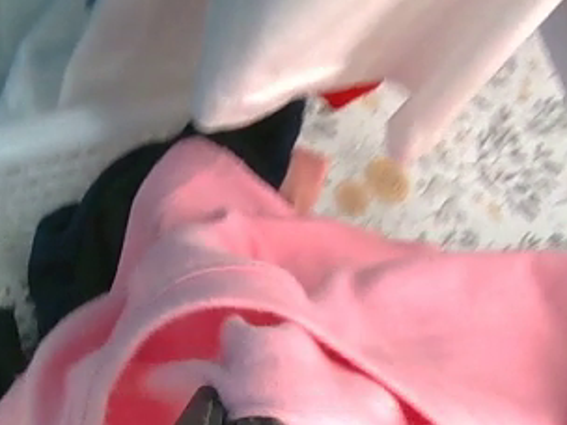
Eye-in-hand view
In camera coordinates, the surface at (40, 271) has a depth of 388 millimeters.
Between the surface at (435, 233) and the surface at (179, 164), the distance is 297 millimeters.
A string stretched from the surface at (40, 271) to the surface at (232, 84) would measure 176 millimeters.
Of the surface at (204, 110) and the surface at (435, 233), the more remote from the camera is the surface at (435, 233).
